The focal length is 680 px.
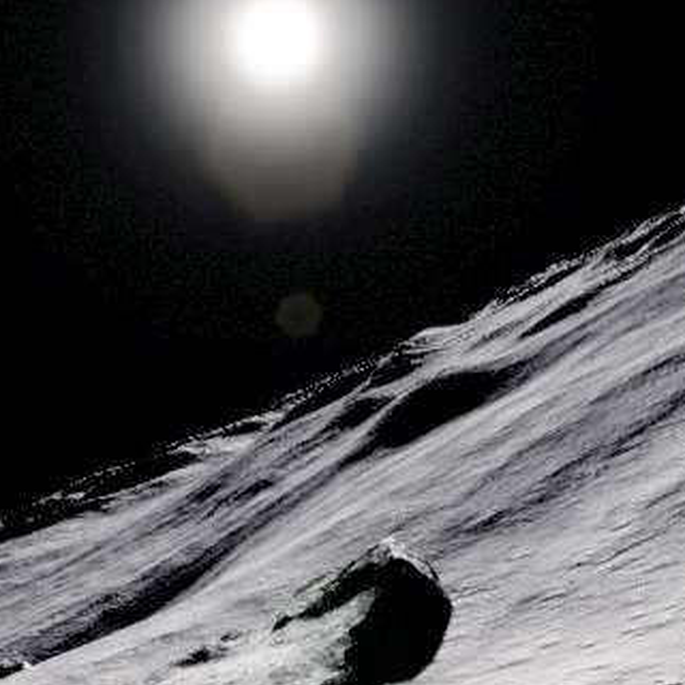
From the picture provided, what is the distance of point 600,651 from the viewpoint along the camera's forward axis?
93.4 feet

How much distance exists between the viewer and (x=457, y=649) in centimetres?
3809

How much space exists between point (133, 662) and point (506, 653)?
1693 inches

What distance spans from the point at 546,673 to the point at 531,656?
322 centimetres

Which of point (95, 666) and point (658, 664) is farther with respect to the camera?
point (95, 666)

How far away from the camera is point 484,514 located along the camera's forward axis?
65.6 meters

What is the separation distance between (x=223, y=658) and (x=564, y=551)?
26407 millimetres

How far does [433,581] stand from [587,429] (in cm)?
3473

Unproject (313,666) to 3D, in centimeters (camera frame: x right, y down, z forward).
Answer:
(-175, 1917, 3862)

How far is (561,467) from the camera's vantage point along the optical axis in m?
67.0

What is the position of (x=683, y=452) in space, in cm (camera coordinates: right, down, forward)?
(2605, 887, 5361)

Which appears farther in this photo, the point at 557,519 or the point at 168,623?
the point at 168,623

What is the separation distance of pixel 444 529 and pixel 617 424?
2062cm

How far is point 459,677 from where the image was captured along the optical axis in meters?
32.5

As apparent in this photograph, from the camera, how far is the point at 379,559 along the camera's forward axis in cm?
4972

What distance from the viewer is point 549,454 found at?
73.6 metres

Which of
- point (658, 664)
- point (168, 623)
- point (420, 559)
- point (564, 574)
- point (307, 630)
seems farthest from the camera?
point (168, 623)

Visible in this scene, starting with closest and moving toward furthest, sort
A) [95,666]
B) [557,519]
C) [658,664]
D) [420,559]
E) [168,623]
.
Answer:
[658,664] < [420,559] < [557,519] < [95,666] < [168,623]

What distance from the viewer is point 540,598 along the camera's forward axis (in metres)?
41.0

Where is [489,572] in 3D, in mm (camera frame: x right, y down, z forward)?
(10983, 17773, 51368)

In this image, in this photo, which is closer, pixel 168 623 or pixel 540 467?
pixel 540 467

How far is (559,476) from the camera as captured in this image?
64926 mm

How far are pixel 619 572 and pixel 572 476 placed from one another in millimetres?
24633
